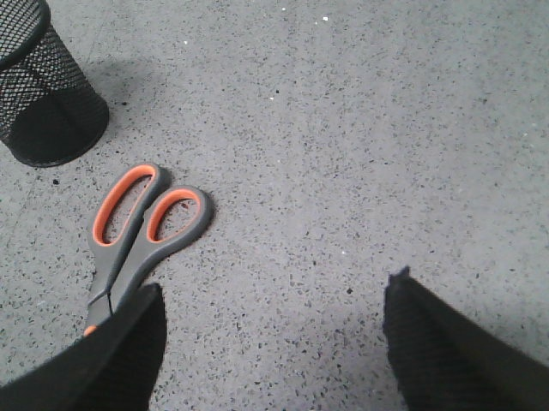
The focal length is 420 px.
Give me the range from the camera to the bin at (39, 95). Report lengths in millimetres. 281 mm
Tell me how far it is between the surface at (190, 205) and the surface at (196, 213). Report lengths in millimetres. 11 mm
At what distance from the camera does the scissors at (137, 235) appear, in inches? 10.9 in
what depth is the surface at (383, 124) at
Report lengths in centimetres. 31.0 cm
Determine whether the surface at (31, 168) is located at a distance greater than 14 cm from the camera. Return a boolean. True
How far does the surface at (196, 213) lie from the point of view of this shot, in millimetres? 284 mm
